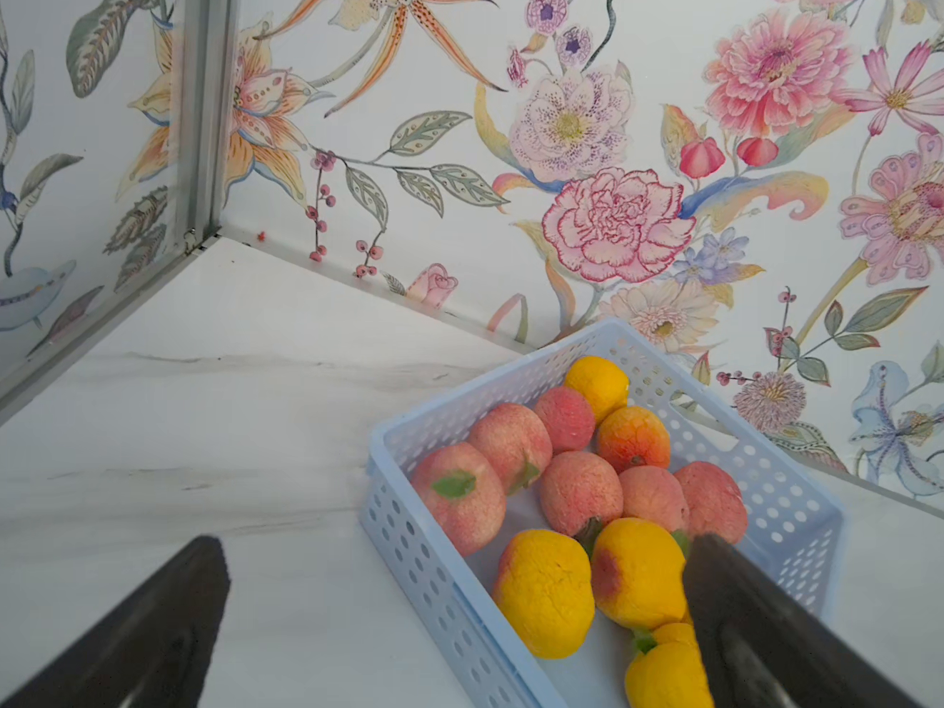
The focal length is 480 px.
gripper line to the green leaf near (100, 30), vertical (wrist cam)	up: 90 millimeters
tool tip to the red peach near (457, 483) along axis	161 millimeters
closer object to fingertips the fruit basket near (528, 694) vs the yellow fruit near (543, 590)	the fruit basket
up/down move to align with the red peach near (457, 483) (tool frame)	down: 153 millimeters
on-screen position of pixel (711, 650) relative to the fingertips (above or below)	below
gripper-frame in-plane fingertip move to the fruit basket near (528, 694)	right: 32 millimeters / down: 163 millimeters
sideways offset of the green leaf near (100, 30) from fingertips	left: 265 millimeters
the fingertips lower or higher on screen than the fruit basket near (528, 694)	higher
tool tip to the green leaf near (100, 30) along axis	337 millimeters
